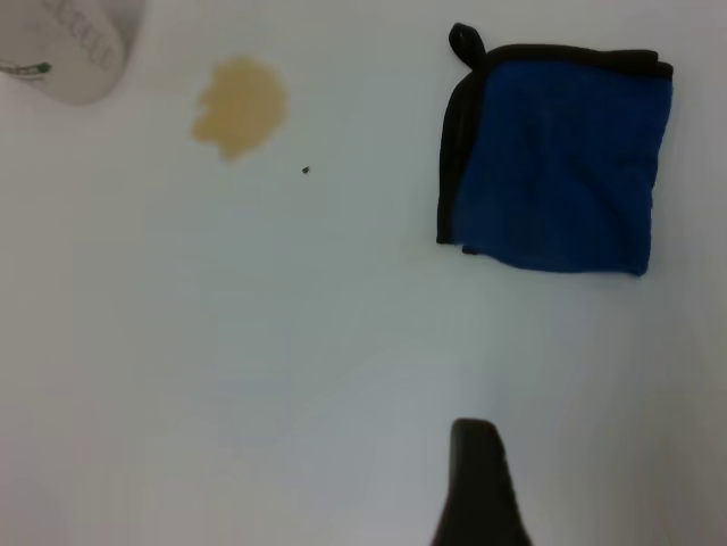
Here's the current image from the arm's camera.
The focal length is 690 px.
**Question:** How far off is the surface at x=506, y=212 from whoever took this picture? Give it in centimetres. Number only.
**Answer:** 35.7

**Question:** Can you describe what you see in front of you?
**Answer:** A folded blue cloth with black edging lies on a white surface near a yellowish-brown patch and a tiny dark speck, with part of a whitish cup-like container in the top left corner and a dark gripper finger at the bottom.

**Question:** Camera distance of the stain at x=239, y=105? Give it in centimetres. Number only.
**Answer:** 40.5

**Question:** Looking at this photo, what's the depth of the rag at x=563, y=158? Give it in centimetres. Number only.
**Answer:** 35.8

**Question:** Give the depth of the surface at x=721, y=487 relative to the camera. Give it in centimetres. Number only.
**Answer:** 32.9

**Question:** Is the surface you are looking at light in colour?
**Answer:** Yes, the surface is white or very pale.

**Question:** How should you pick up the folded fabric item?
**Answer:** Pinch it gently by an edge or by the small loop at its corner and lift it slowly so it doesn't slip.

